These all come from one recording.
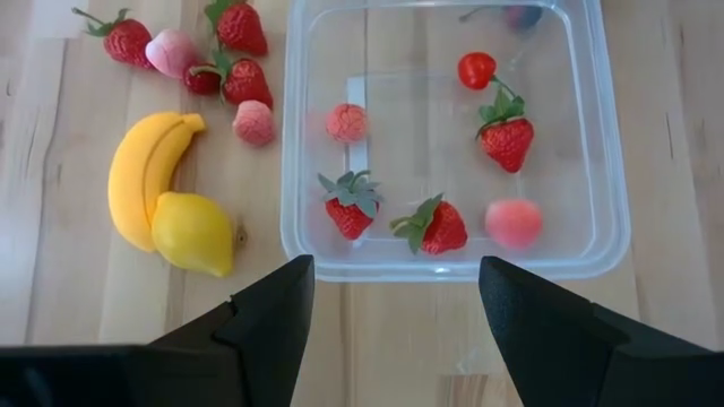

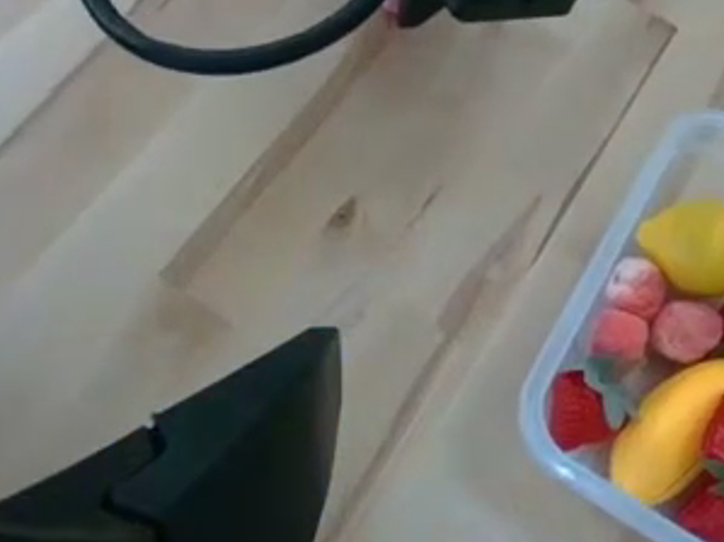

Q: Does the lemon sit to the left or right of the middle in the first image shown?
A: left
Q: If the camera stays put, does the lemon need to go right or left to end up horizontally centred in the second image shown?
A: left
